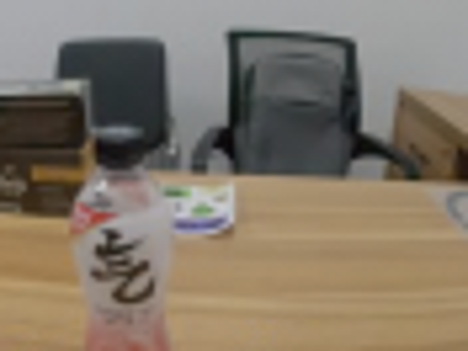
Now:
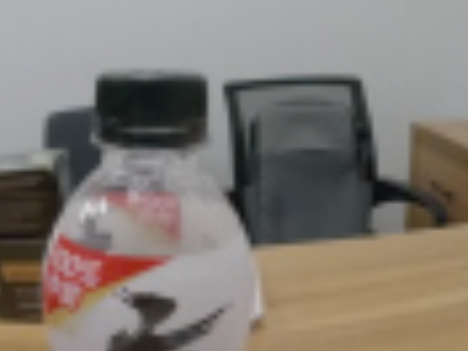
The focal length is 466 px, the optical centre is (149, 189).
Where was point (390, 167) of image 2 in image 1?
[373, 125]
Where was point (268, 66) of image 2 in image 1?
[272, 17]
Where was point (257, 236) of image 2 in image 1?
[242, 168]
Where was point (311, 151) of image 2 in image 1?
[300, 101]
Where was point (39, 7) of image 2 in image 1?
out of view
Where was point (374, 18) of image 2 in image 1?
out of view
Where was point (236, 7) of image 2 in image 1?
out of view
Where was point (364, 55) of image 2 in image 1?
[364, 19]
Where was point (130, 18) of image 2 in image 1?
out of view
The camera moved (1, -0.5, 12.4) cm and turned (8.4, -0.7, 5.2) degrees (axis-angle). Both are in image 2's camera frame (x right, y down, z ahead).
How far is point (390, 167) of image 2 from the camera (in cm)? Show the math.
Same point in image 1: (373, 125)
Lens distortion: too large to triangulate
Depth by eye ≈ 164.9 cm
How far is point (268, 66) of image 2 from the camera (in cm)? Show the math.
Same point in image 1: (272, 17)
Lens distortion: too large to triangulate
Depth by eye ≈ 157.1 cm
